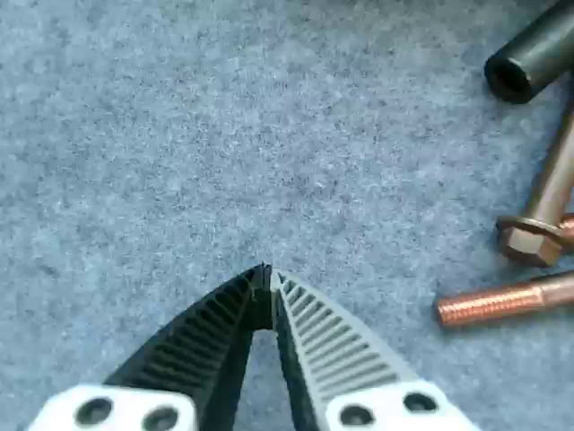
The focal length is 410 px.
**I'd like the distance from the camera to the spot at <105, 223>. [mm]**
129

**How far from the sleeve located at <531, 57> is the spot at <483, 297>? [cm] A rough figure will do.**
7

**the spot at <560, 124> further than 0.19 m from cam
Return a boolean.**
false

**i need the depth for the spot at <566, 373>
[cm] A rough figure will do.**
12

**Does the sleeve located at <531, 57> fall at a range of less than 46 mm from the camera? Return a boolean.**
false

